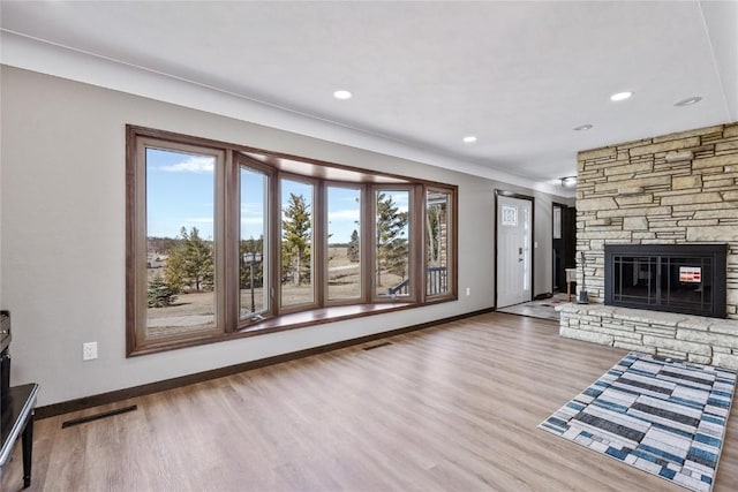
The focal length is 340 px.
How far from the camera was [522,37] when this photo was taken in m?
2.18

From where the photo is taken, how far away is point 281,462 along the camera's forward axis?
1898mm

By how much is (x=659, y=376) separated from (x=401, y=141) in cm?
363

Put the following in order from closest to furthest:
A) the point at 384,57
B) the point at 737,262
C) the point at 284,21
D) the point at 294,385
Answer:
the point at 284,21, the point at 384,57, the point at 294,385, the point at 737,262

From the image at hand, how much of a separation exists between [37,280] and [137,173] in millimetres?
998

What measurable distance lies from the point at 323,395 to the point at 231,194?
6.41 ft

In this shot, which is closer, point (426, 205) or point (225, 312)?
point (225, 312)

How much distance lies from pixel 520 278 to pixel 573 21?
212 inches

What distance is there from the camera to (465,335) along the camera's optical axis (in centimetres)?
452

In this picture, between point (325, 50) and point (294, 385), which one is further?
point (294, 385)

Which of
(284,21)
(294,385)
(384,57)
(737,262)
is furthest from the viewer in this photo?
(737,262)

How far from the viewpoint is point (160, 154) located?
2.88m

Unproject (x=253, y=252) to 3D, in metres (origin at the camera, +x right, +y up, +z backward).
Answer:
(-1.23, -0.07, -3.65)

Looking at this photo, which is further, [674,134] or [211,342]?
[674,134]

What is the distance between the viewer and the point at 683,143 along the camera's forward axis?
13.3 ft

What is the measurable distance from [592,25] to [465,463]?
8.73 ft

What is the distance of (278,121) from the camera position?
3.43 m

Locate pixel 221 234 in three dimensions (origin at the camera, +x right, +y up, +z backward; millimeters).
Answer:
(-1346, 106, -3148)

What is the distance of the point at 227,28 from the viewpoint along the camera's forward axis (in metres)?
2.12

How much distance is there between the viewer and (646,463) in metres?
1.87

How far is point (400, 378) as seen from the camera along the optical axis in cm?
308

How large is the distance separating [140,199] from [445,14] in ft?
8.49

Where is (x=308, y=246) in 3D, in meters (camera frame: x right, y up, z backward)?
(-0.77, 0.00, -4.38)
